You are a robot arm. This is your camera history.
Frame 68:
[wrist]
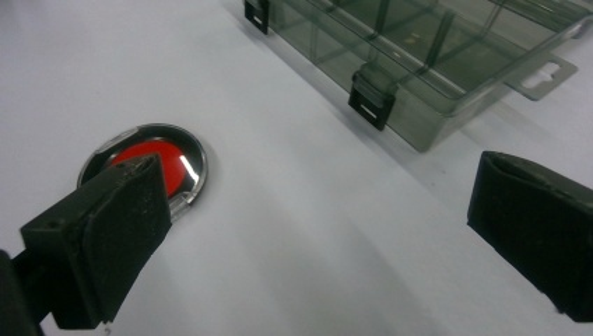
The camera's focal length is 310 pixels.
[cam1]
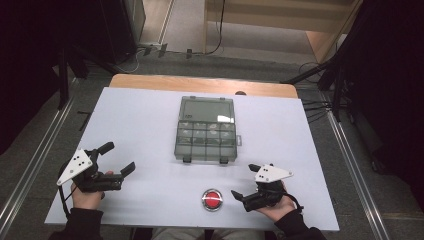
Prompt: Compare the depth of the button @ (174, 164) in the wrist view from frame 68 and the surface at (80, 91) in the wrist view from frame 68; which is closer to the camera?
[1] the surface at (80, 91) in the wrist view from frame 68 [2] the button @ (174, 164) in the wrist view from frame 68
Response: 2

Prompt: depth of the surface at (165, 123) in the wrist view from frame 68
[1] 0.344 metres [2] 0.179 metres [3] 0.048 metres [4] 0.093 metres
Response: 2

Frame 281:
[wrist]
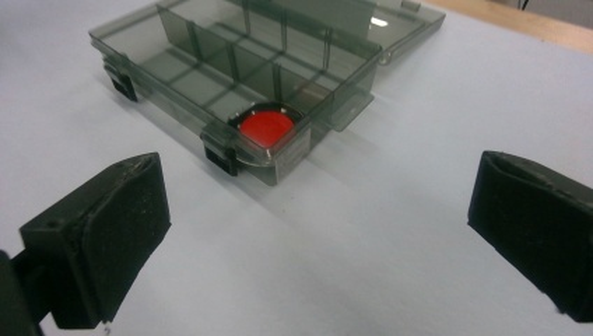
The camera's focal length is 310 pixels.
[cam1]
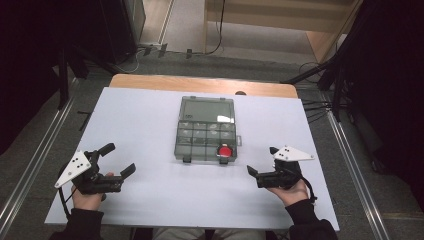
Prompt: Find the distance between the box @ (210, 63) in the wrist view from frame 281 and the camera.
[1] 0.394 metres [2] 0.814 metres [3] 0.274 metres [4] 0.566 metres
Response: 3

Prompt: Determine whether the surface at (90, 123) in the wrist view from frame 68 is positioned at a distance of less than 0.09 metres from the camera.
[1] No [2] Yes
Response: 1

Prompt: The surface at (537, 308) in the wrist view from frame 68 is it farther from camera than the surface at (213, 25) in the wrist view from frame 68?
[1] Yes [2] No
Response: 2

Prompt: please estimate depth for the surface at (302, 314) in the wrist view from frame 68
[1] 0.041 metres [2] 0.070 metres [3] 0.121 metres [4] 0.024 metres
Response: 3

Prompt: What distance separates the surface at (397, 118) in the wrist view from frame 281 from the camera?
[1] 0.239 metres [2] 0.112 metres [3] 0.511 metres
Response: 1

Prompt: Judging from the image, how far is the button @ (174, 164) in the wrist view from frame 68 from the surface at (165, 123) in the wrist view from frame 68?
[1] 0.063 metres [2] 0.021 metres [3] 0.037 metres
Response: 3

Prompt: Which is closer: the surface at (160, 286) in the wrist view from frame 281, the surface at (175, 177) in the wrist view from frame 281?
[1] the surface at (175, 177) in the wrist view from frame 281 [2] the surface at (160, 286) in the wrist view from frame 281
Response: 2

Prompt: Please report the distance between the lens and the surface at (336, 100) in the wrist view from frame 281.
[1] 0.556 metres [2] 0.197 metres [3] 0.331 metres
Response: 2

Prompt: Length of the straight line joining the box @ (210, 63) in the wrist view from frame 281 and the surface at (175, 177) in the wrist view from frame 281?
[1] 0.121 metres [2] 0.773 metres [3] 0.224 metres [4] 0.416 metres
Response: 1

